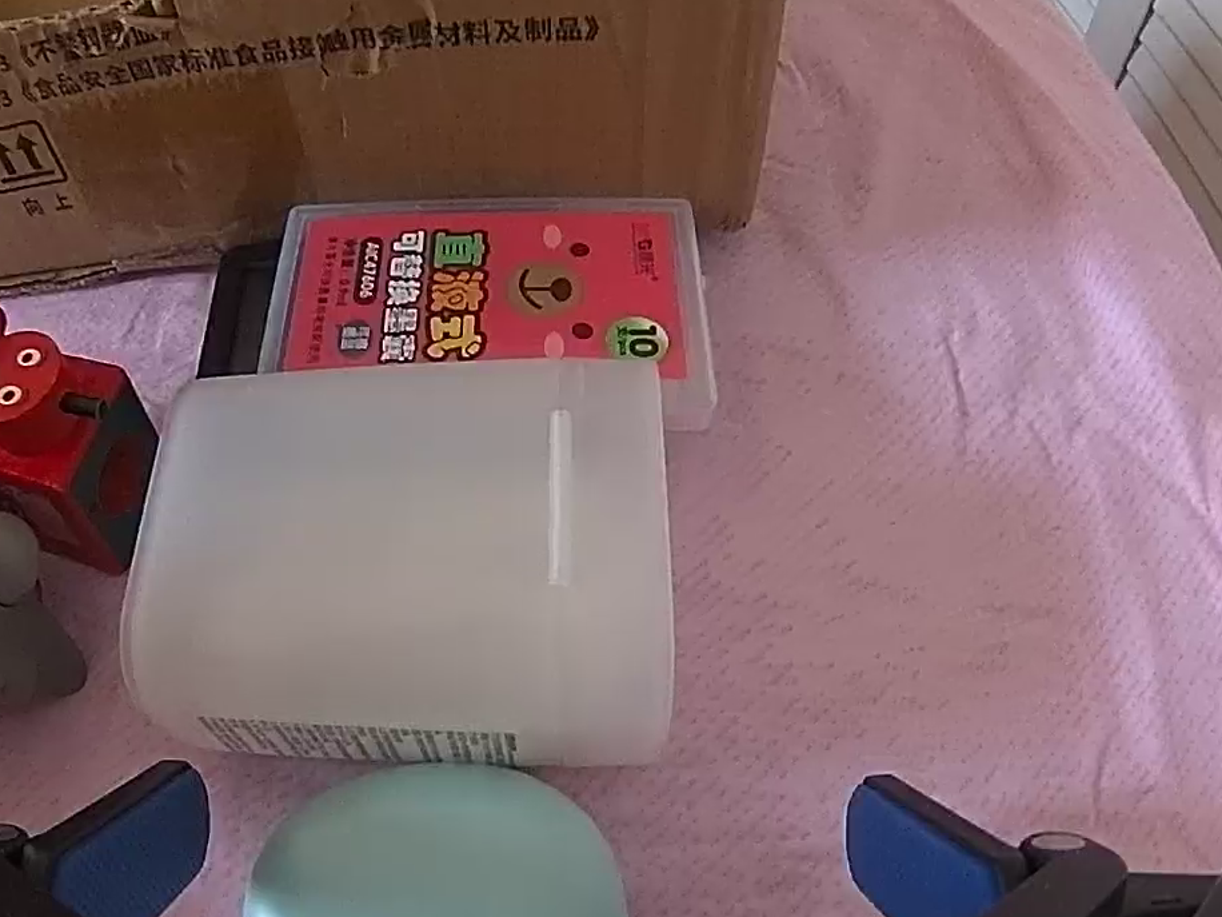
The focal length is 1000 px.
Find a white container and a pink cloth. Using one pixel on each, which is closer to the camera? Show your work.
White container: at (375, 562), depth: about 14.6 cm
Pink cloth: at (998, 531), depth: about 18.7 cm
Depths: 14.6 < 18.7
Answer: white container
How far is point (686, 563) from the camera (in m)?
0.187
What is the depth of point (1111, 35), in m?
0.484
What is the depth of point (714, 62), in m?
0.174
